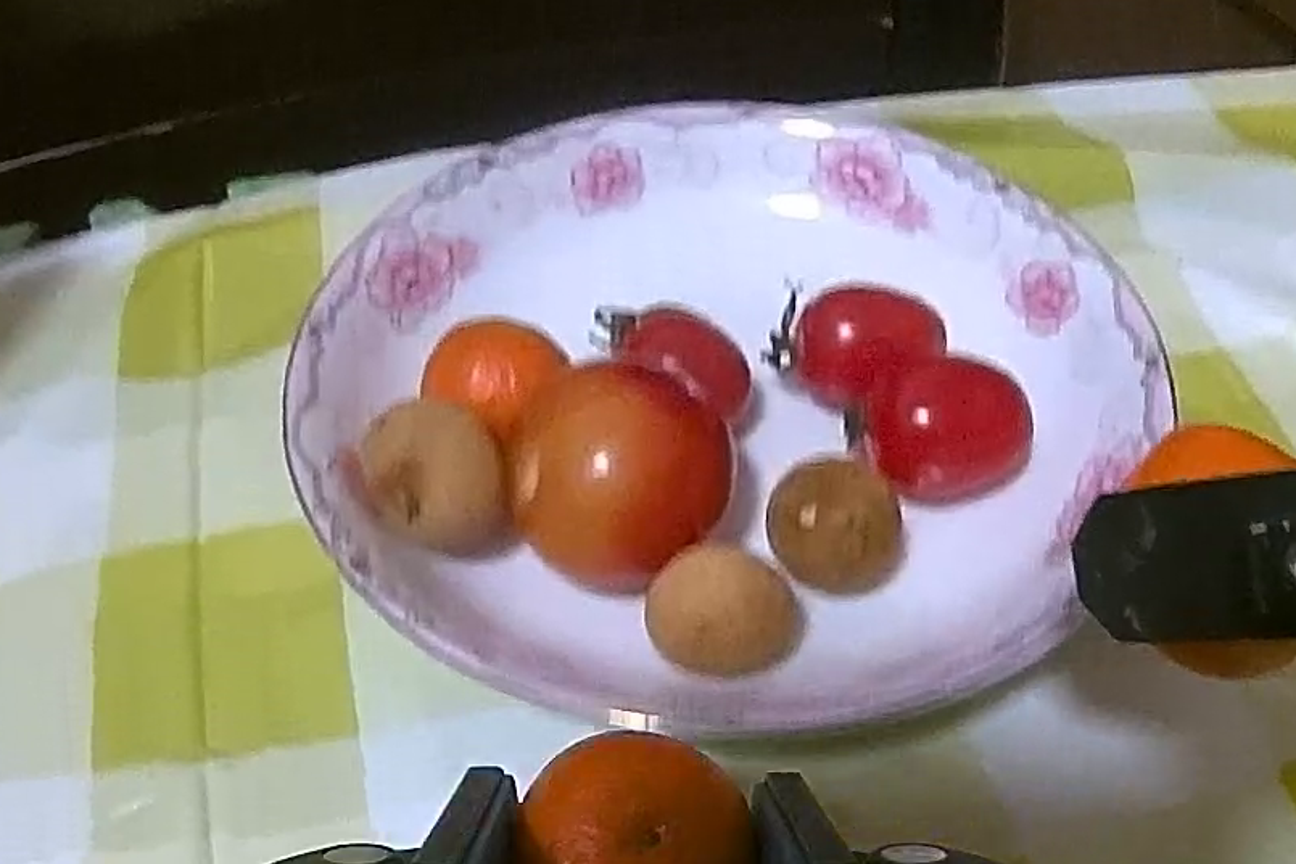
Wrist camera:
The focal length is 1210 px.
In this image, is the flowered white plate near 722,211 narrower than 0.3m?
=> Yep
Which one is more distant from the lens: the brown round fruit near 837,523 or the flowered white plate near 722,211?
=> The flowered white plate
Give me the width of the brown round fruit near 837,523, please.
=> Around 1.0in
